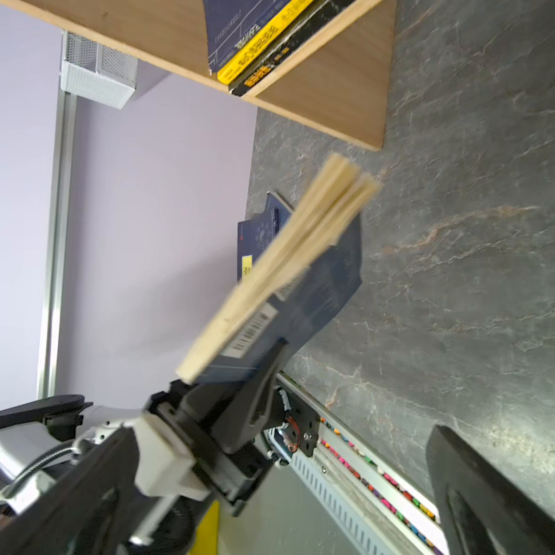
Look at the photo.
Horizontal direction the yellow label at (234, 72) must be moved in the image to align with the gripper: right.
As seen in the photo, from the top navy book at (234, 18) the gripper is off to the right.
